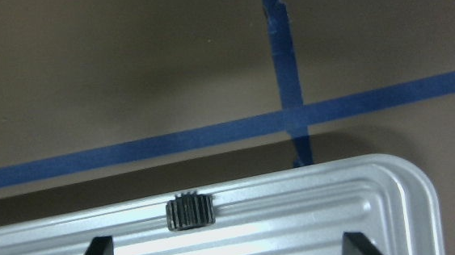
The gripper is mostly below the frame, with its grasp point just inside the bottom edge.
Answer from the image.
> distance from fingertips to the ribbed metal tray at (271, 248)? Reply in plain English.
It's 4 cm.
